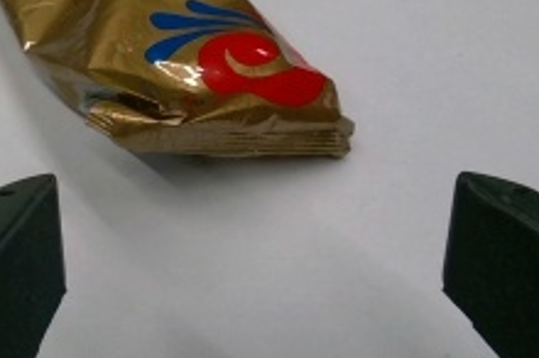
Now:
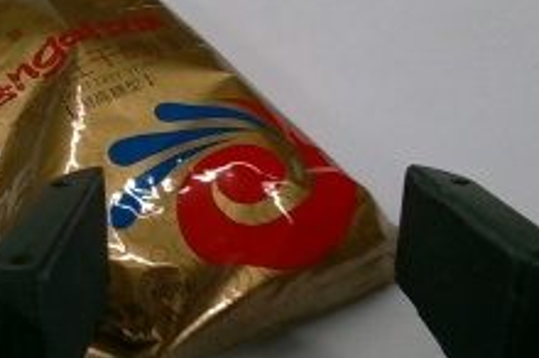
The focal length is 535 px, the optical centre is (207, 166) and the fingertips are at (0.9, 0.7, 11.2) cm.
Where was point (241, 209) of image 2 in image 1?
[242, 67]
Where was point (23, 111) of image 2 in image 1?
out of view
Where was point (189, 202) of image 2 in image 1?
[207, 56]
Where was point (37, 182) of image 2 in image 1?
[95, 27]
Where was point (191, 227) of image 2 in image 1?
[206, 69]
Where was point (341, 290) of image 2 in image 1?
[303, 143]
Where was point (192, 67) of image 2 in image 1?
out of view
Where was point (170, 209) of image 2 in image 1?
[192, 59]
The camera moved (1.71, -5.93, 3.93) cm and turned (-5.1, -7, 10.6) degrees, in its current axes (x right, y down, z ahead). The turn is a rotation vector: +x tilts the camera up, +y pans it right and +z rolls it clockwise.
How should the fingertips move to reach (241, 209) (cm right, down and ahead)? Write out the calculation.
Same point in image 1: (242, 67)
Lens distortion: small
Corrected for the turn = (242, 67) rotated by (5.1, 7, -10.6) degrees = (285, 4)
Parallax in y = 4 − 209 = -205 px
Pixels from centre = 4 − 166 = -162 px
Depth = (focal length × move down − pixels from centre × move ahead) ÷ parallax = (535 × (-5.93) − (-162) × 3.93) ÷ (-205) = (-3172.55 − (-636.66)) ÷ (-205) = -2535.89 ÷ (-205) = 12.4 cm
Right of the camera = (x − centre x) × depth ÷ focal length = (241 − 207) × 12.4 ÷ 535 = 0.8 cm
Down from the camera = (y − centre y) × depth ÷ focal length = (209 − 166) × 12.4 ÷ 535 = 1.0 cm
Offset = (right, down, depth) − fingertips = (0.8, 1.0, 12.4) − (0.9, 0.7, 11.2) = (-0.1, 0.3, 1.2) cm
If I closed now, would that point be between the fingertips? maybe
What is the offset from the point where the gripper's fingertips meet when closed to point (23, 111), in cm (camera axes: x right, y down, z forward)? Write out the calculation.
Same point in image 1: out of view, so can't triangulate
Estimated depth ≈ 14.5 cm
Right of the camera = (x − centre x) × depth ÷ focal length = (23 − 207) × 14.5 ÷ 535 = -5.0 cm
Down from the camera = (y − centre y) × depth ÷ focal length = (111 − 166) × 14.5 ÷ 535 = -1.5 cm
Offset = (right, down, depth) − fingertips = (-5.0, -1.5, 14.5) − (0.9, 0.7, 11.2) = (-5.9, -2.2, 3.3) cm
If I closed now, would that point be between the fingertips? no
